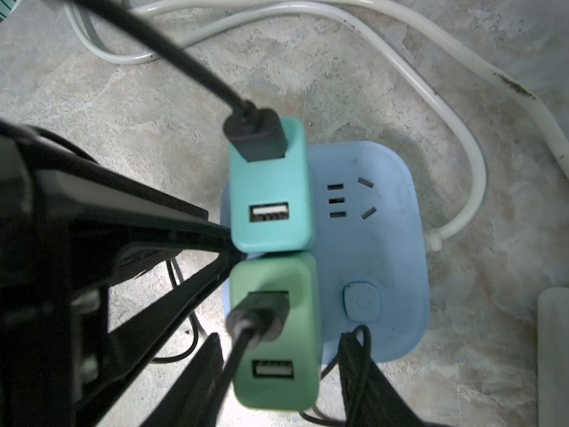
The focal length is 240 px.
If you read the image row by row starting at the bottom edge, which of the light green adapter at (277, 377) or the teal adapter at (270, 185) comes up first?
=> the light green adapter
If the image were displayed upside down on a monitor, which of the light green adapter at (277, 377) or the teal adapter at (270, 185) would a viewer see further down the screen?
=> the teal adapter
